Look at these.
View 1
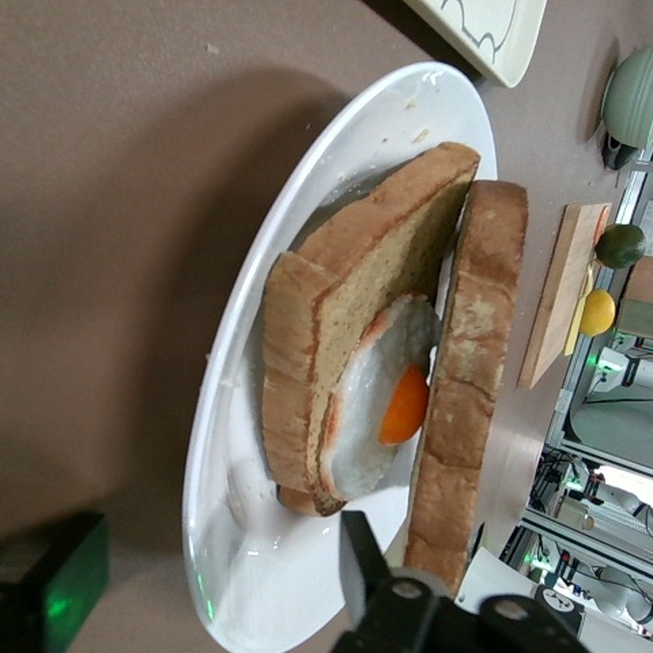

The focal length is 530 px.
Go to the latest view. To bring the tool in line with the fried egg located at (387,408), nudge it right.
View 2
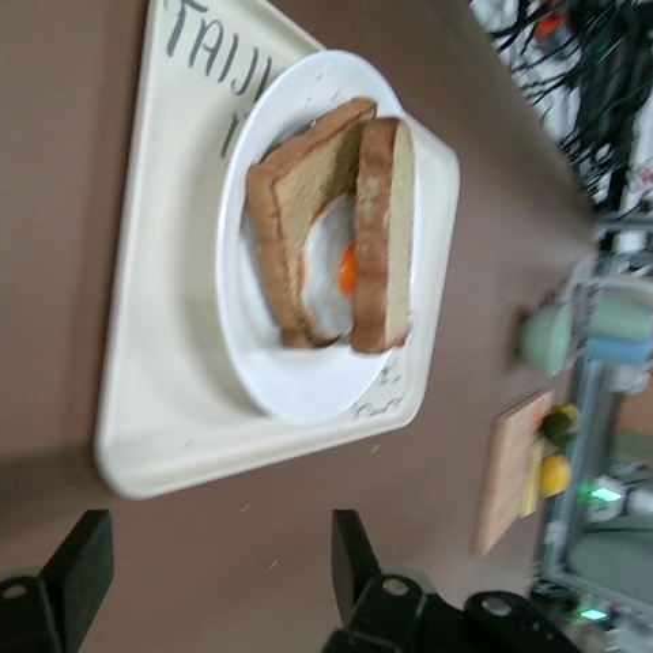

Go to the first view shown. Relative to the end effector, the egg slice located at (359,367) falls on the right.
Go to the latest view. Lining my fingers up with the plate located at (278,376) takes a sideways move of 2.5 cm right.
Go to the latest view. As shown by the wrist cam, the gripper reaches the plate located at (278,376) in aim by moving up.
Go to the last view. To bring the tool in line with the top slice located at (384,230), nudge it right.
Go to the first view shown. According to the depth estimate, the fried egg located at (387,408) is 19.1 cm from the camera.
